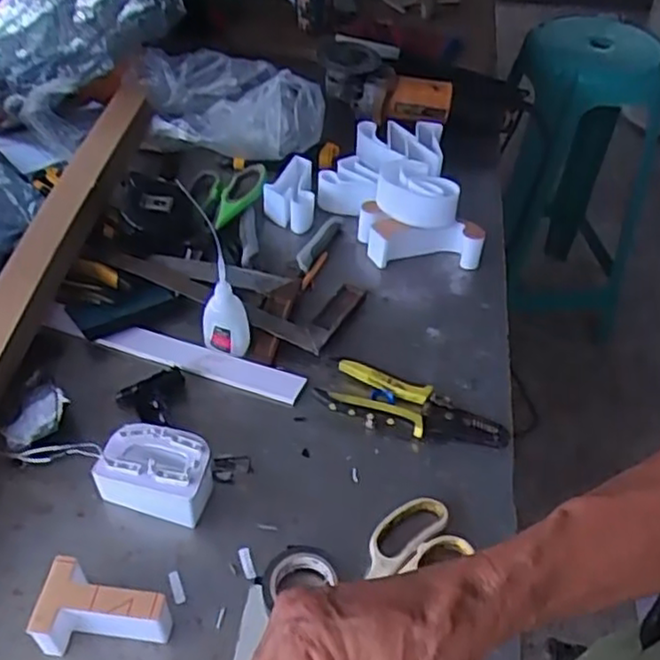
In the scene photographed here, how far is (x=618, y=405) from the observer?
1680 mm

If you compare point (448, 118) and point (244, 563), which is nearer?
point (244, 563)

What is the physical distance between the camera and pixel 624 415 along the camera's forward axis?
1668mm

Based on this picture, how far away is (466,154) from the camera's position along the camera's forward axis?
1013 mm

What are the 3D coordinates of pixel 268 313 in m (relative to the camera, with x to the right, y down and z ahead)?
(-0.061, -0.016, 0.694)

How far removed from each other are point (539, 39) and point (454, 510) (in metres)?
1.055

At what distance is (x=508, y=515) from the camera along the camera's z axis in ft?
1.881

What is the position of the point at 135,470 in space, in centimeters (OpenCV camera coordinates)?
(-14.8, 10.7, 53.0)

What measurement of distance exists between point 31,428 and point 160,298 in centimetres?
18.2

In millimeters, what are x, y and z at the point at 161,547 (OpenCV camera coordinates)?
(-131, 170, 543)

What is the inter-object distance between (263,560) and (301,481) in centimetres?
7.5

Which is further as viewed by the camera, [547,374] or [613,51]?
[547,374]

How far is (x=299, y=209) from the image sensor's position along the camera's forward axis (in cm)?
79.0

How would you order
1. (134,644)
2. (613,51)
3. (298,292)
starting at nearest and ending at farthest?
(134,644), (298,292), (613,51)

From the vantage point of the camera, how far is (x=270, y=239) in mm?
813

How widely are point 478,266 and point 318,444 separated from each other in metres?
0.304

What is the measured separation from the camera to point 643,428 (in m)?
1.661

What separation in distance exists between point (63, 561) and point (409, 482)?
0.903ft

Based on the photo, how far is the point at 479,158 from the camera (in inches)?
40.58

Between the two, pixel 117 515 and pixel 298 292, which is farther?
pixel 298 292

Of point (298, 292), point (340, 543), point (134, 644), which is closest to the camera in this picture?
point (134, 644)

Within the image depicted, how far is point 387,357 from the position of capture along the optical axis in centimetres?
66.9

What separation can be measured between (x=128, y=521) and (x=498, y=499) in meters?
0.303
